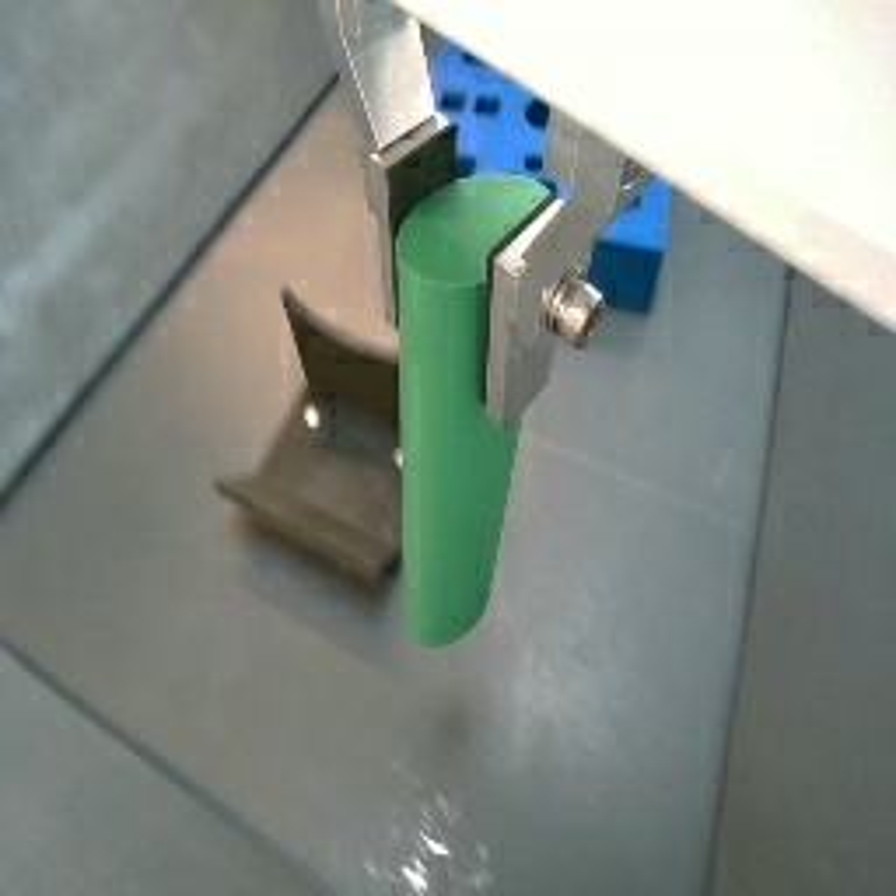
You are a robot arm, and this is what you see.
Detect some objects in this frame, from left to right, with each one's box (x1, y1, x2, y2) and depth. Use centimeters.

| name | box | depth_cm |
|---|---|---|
| dark metal bracket | [217, 290, 402, 581] | 38.5 |
| blue plastic block | [430, 42, 672, 312] | 48.1 |

